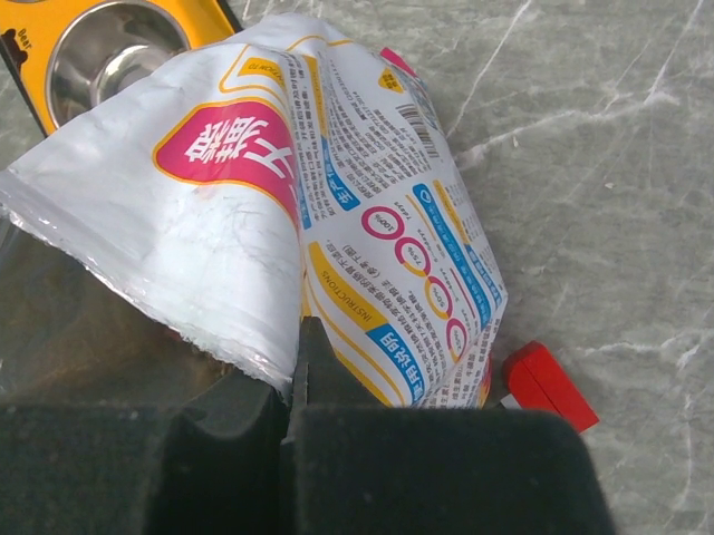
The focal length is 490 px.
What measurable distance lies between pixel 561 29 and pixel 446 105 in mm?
105

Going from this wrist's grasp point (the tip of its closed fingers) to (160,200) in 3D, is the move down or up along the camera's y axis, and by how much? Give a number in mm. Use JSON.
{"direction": "up", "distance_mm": 39}

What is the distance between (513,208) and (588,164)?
0.065m

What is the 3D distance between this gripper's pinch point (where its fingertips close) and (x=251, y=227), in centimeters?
3.7

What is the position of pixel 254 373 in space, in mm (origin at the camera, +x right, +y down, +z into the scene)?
(-21, 21, 96)

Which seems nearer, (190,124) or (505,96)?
(190,124)

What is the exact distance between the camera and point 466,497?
30 mm

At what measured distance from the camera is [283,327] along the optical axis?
11.3 centimetres

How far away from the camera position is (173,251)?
0.432 ft

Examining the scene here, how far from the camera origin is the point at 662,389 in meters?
0.376

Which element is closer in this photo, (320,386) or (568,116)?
(320,386)

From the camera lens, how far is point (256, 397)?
0.081 m

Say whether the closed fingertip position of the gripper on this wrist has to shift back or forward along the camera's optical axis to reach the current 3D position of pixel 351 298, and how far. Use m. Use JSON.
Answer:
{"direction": "forward", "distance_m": 0.030}

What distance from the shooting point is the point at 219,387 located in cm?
8.7

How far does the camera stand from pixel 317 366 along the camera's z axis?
3.89 inches

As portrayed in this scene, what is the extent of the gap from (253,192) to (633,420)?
0.364 metres

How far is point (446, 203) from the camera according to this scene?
9.60 inches

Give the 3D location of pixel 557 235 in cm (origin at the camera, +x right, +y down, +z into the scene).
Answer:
(15.5, -2.5, 38.9)

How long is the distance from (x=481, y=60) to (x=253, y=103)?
0.300 metres

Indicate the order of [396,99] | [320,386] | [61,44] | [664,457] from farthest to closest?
[61,44] → [664,457] → [396,99] → [320,386]

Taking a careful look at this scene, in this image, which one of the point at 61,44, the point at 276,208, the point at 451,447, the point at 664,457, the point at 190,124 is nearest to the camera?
the point at 451,447

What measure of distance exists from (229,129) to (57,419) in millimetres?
136

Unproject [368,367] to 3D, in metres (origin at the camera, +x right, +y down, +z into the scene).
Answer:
(0.004, 0.036, 0.174)

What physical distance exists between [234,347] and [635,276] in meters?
0.362

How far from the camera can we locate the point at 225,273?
0.122m

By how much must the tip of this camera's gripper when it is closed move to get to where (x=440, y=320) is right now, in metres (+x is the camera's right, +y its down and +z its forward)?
(0.052, 0.005, 0.061)

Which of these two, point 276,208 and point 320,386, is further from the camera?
point 276,208
